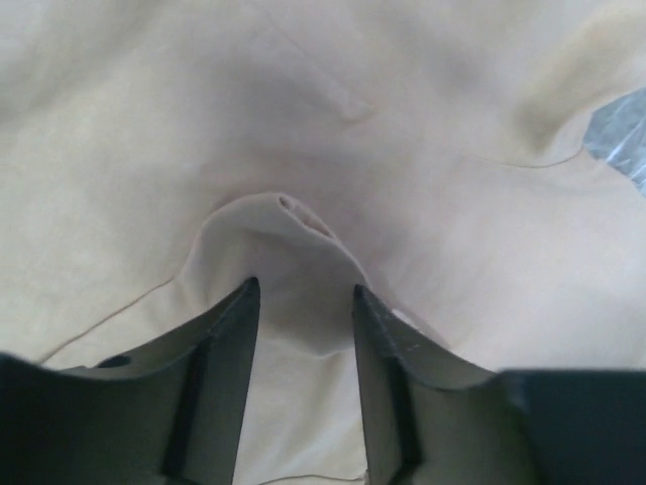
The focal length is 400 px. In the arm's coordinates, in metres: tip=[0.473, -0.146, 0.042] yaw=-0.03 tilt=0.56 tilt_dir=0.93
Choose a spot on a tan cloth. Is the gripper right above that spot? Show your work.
Tan cloth: pixel (317, 147)
Spot straight below the gripper: (298, 279)
Error right in the picture ≈ 0.013 m
Error up in the picture ≈ 0.048 m
Picture right, in the arm's axes = (cos(yaw), sin(yaw)) = (cos(-0.03), sin(-0.03)) = (1.000, -0.030)
Picture up, in the arm's axes = (-sin(yaw), cos(yaw)) = (0.030, 1.000)
Move = error right × picture right + error up × picture up = 0.013 × (1.000, -0.030) + 0.048 × (0.030, 1.000) = (0.014, 0.048) m
Target = tip + move = (0.473, -0.146) + (0.014, 0.048) = (0.487, -0.098) m
Distance to move = √(0.014² + 0.048²) = 0.050 m
Lined up (within 0.02 m)? 0.050 ≥ 0.02, so no
